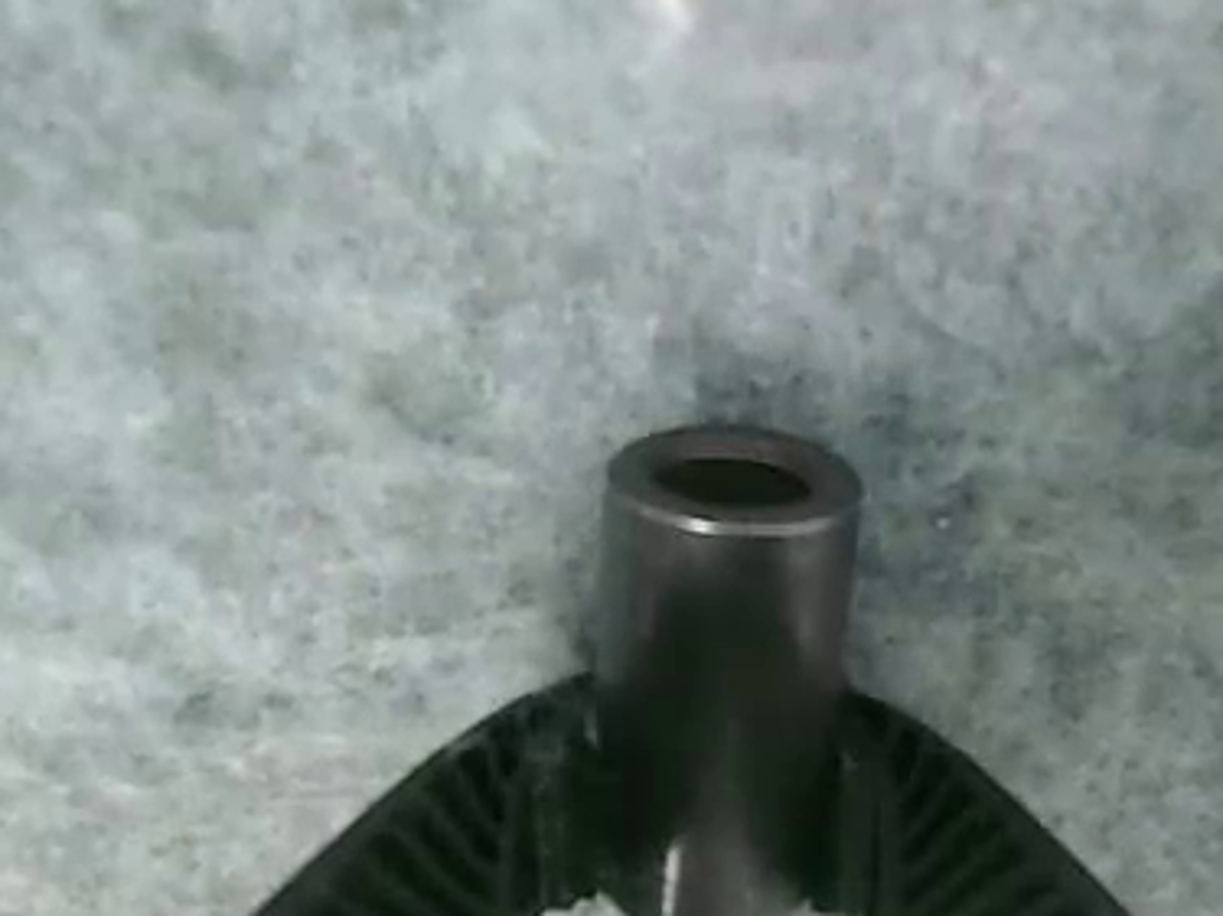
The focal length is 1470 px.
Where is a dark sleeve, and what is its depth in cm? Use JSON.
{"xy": [722, 653], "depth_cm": 10.2}
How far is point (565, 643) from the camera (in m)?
0.122
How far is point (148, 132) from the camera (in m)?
0.110
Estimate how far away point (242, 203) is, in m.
0.112
